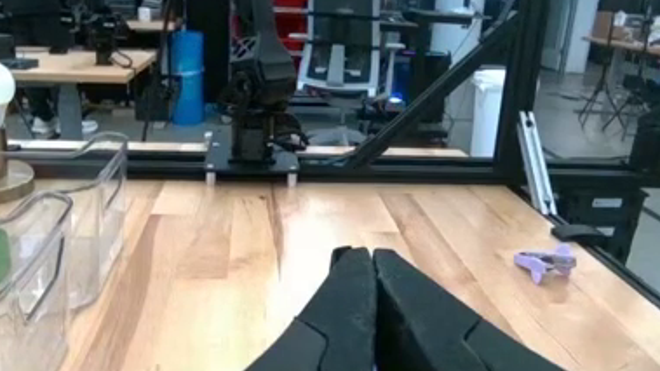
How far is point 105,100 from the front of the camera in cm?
241.7

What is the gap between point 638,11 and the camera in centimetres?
437.0

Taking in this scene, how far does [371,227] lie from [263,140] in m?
0.20

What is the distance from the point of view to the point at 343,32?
345.9 cm

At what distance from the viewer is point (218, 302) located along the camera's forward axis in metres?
0.46

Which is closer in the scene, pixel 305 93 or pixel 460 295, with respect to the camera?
pixel 460 295

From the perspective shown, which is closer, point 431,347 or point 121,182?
point 431,347

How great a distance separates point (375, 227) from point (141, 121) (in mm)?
1927

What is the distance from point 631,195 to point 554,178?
0.14m

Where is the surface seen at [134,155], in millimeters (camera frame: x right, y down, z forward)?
(-266, -40, 764)

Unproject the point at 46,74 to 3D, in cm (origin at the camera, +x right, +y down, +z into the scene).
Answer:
(-95.8, -37.6, 187.8)

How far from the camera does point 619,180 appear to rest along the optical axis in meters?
0.82

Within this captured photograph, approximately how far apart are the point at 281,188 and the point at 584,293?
37.2 centimetres

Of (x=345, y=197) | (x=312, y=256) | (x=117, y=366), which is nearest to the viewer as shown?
(x=117, y=366)

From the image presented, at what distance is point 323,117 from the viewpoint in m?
3.53

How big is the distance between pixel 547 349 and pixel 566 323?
0.05 meters

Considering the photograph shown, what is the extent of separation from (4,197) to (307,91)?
2.93m

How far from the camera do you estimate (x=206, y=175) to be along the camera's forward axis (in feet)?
2.41

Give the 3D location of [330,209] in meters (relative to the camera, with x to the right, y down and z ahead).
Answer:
(0.000, 0.029, 0.670)

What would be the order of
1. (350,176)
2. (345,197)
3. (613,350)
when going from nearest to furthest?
(613,350), (345,197), (350,176)

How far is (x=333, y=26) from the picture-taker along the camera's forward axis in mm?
3450

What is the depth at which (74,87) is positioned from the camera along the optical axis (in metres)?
2.03

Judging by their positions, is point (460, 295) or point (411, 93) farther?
point (411, 93)
